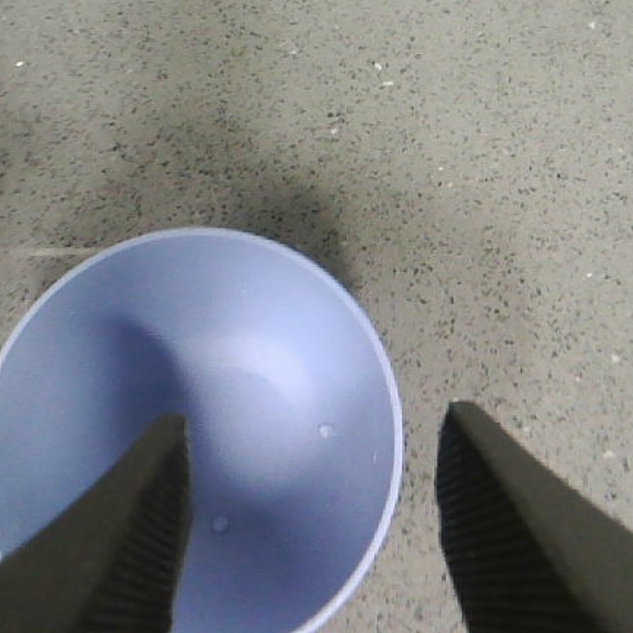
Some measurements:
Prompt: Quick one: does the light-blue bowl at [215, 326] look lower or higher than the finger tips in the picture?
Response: In the picture, the light-blue bowl at [215, 326] appears higher than the finger tips.

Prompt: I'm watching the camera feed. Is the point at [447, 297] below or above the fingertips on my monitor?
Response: The point at [447, 297] appears above the fingertips in the image.

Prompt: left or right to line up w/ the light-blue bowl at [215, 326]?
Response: In the photo, the light-blue bowl is found to the left of the gripper.

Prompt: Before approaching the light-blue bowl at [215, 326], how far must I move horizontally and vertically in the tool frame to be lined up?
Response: Aligning the claw with the light-blue bowl at [215, 326] in the gripper frame takes 4.0 cm left and 5.6 cm down.

